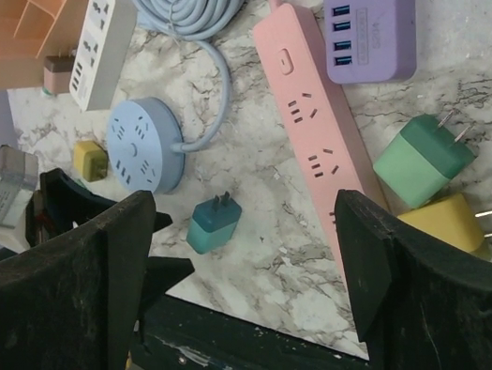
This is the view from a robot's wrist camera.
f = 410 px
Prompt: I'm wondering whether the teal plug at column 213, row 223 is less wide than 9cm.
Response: Yes.

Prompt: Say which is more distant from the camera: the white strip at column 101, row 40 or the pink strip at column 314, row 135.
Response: The white strip.

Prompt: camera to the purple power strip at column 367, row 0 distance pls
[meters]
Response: 0.245m.

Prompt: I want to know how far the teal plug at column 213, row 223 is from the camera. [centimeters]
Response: 36.6cm.

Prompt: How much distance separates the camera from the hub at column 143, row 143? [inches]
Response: 16.8in.

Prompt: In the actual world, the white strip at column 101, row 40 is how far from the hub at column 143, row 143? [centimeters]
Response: 12.6cm.

